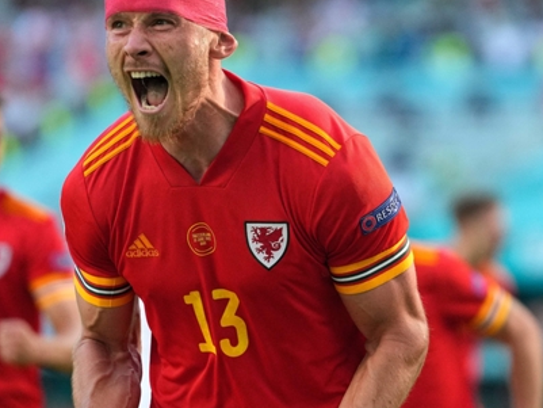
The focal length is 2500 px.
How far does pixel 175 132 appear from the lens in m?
7.19

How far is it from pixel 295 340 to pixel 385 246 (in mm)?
488

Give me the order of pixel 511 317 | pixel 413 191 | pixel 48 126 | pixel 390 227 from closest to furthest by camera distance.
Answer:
pixel 390 227 → pixel 511 317 → pixel 413 191 → pixel 48 126

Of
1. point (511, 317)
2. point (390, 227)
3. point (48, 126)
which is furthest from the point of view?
point (48, 126)

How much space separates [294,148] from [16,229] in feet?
17.3

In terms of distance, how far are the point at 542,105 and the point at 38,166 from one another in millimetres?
8066

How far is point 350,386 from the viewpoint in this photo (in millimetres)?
7326

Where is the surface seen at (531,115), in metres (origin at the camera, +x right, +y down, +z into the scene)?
(3.39, -1.15, 32.75)

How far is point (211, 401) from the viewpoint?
759cm

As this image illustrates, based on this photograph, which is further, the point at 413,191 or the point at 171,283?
the point at 413,191

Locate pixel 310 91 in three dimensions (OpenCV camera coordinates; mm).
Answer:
(547, -1565, 34805)

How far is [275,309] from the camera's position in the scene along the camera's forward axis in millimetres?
7328

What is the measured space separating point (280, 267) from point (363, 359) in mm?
394

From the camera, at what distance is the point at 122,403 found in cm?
798

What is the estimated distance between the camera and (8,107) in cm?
3732

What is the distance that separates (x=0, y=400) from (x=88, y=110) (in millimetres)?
25250

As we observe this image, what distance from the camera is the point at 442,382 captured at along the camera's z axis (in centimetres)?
1040

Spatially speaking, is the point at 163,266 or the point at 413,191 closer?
the point at 163,266

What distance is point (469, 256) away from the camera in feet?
47.3

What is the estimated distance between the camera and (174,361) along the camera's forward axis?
7.78 metres

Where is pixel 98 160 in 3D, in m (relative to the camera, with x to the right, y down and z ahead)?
(-0.54, -0.13, 7.70)

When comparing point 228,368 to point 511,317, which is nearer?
point 228,368

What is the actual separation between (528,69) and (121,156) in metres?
27.2
